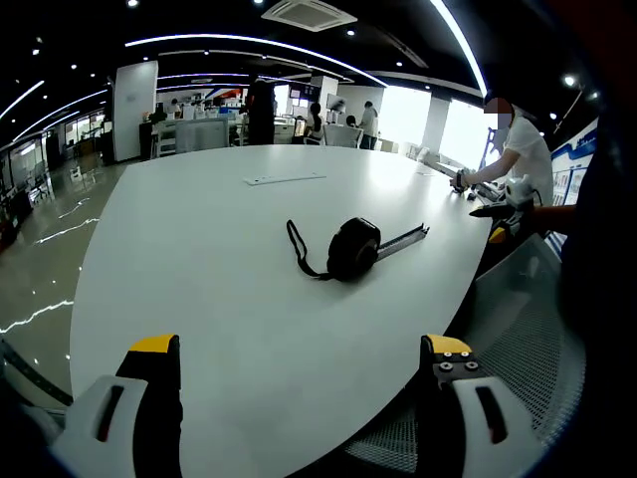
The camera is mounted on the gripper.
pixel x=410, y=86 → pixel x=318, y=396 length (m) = 6.58
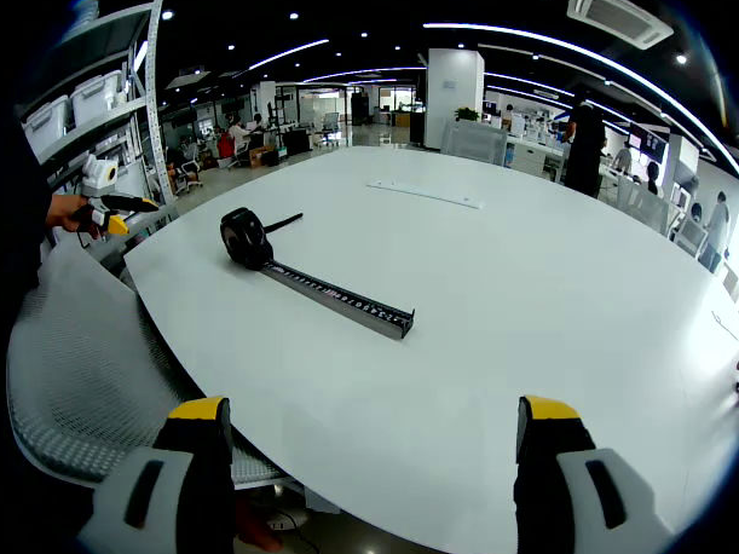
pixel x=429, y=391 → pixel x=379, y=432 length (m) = 0.06
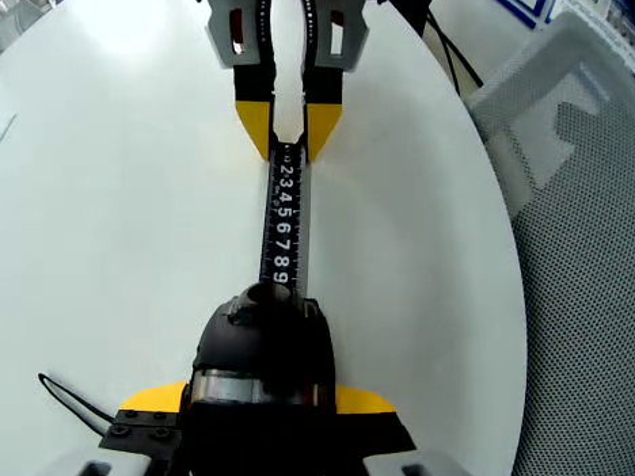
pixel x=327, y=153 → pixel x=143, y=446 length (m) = 0.19
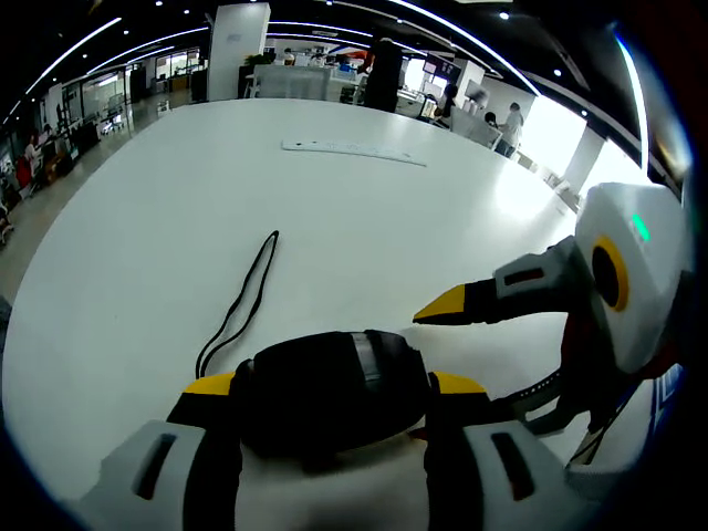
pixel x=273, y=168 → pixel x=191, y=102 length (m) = 5.52
